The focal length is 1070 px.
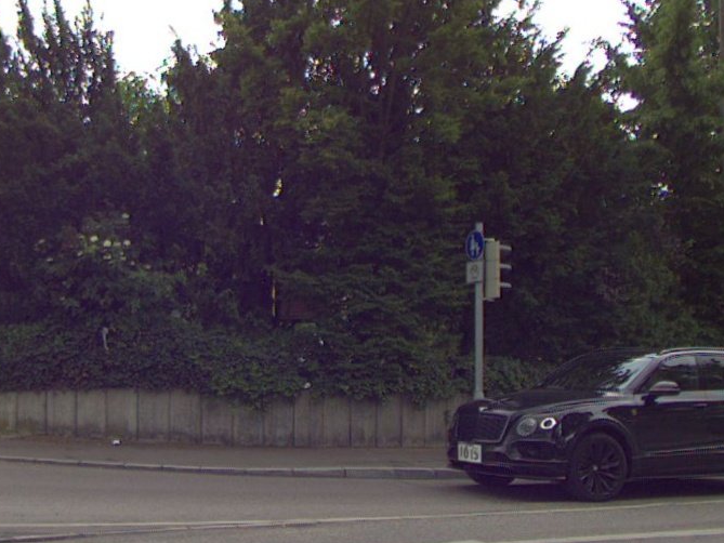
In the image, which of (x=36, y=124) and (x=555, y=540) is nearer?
(x=555, y=540)

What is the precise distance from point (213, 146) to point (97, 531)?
9.89 meters

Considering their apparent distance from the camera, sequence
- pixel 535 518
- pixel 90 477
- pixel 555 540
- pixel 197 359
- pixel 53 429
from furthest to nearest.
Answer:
pixel 197 359, pixel 53 429, pixel 90 477, pixel 535 518, pixel 555 540

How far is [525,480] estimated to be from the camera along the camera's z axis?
13071mm

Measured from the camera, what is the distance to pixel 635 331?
20.9 meters

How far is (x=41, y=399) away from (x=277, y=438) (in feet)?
12.3

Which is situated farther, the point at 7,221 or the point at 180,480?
the point at 7,221

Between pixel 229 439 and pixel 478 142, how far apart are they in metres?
6.72

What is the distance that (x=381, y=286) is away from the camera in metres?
17.4

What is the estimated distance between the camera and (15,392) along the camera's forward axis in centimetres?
1606

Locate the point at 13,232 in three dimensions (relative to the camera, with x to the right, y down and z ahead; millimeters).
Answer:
(-5562, -645, 16486)

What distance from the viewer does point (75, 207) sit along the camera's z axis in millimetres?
16699

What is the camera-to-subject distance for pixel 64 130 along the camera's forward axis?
16211 mm

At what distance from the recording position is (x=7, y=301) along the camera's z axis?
19.0m

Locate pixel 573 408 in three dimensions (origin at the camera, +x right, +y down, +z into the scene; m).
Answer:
(2.31, 1.50, 12.54)

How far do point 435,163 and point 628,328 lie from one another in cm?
493

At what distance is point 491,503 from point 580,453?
2162 mm

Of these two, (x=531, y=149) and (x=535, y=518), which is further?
(x=531, y=149)

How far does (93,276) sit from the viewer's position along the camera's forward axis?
637 inches

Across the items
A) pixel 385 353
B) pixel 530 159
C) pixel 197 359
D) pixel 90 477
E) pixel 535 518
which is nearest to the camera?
pixel 535 518

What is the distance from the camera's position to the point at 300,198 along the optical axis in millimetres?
18075

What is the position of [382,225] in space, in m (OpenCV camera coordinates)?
(0.26, -0.68, 17.23)

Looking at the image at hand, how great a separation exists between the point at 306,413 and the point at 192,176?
4.04m
